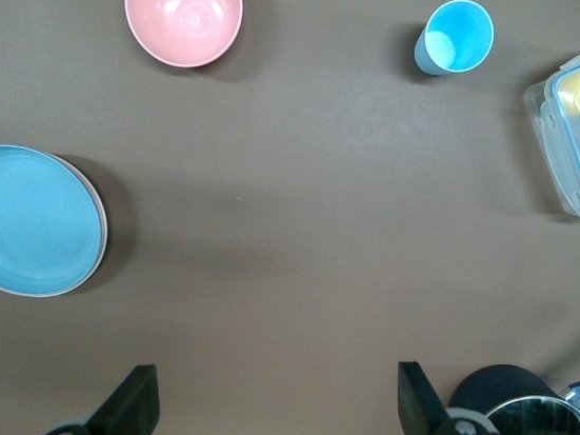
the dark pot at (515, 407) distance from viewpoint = 0.497 m
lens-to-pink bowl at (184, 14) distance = 0.512 m
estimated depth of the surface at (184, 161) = 0.552 m
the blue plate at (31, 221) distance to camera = 0.555 m
